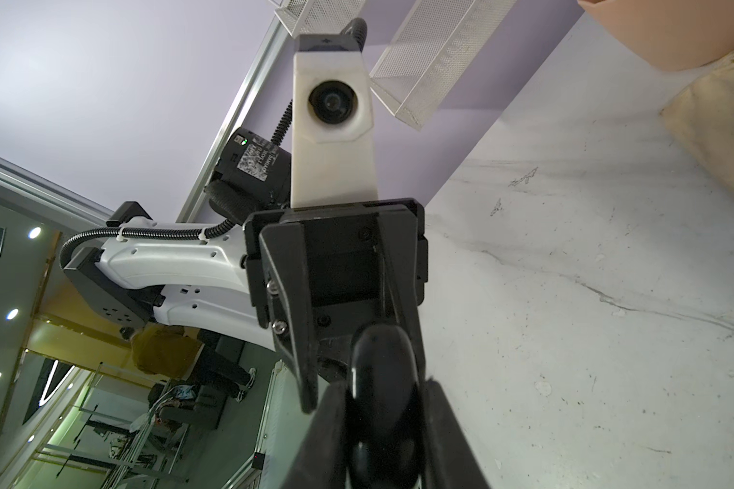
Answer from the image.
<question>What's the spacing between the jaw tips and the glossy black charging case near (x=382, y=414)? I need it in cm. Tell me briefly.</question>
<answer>Estimated at 1.4 cm.</answer>
